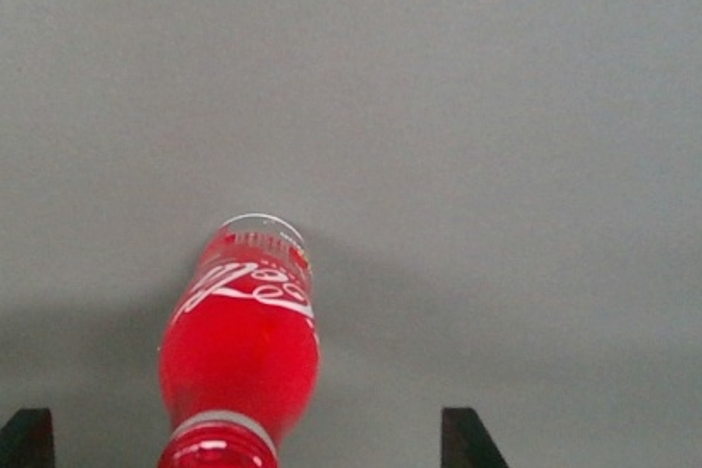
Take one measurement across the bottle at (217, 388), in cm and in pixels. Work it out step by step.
Actual size: about 4.3 cm
Edges: (159, 371), (301, 414)
Size in the image = sqrt((301 - 159)^2 + (414 - 371)^2) = 148 px
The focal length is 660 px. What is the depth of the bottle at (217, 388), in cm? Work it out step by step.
Depth = focal length * actual size / size in the image = 660 * 4.3 / 148 = 19.2 cm
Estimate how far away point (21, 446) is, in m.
0.12
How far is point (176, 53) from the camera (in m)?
0.30
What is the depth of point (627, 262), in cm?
32.2
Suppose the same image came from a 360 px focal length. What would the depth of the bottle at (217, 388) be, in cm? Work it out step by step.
Depth = focal length * actual size / size in the image = 360 * 4.3 / 148 = 10.5 cm
